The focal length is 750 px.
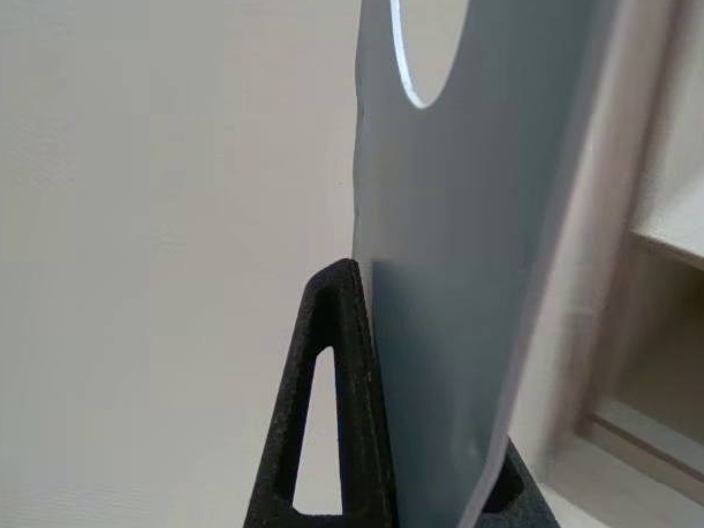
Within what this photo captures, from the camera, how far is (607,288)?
3.352ft

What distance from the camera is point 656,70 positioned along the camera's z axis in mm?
808

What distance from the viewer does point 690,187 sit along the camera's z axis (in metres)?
1.074

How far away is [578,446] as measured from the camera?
1160 mm

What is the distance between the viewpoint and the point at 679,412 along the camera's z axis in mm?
1184

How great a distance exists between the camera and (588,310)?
1012mm

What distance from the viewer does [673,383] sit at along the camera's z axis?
1226mm

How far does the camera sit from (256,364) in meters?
0.331

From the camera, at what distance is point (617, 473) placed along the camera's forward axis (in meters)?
1.120
